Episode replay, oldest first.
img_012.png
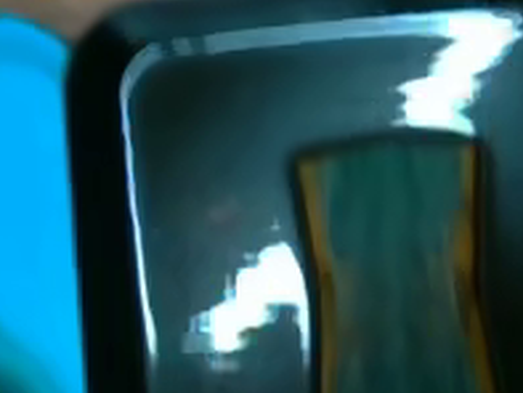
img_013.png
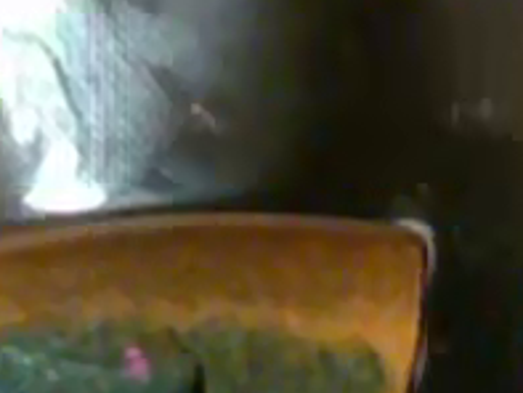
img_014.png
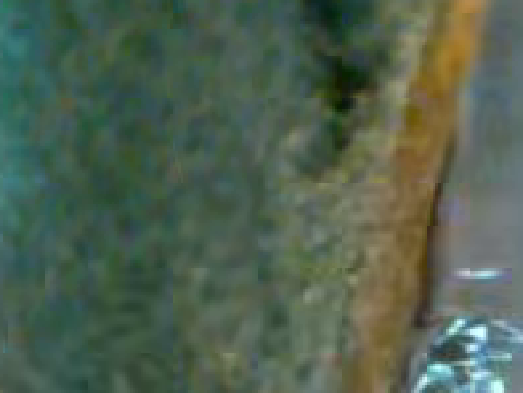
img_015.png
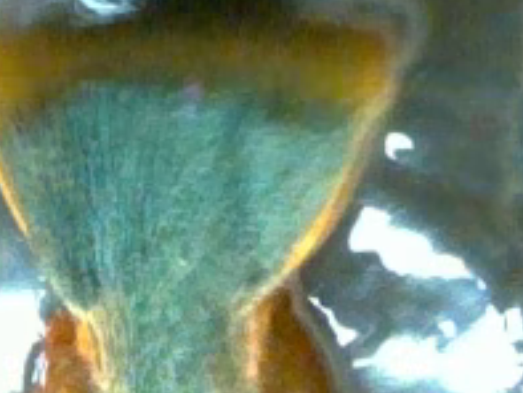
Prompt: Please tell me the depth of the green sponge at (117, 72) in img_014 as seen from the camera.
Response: 6.1 centimetres

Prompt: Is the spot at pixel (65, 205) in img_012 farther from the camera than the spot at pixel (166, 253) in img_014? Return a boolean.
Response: True

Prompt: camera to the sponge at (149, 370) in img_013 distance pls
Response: 8.2 centimetres

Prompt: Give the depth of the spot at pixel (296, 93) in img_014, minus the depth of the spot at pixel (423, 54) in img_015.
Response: -6.2 centimetres

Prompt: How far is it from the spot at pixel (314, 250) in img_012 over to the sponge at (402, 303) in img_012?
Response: 3.3 centimetres

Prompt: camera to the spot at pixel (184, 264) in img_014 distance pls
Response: 6.5 centimetres

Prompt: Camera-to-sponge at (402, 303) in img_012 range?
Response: 28.7 centimetres

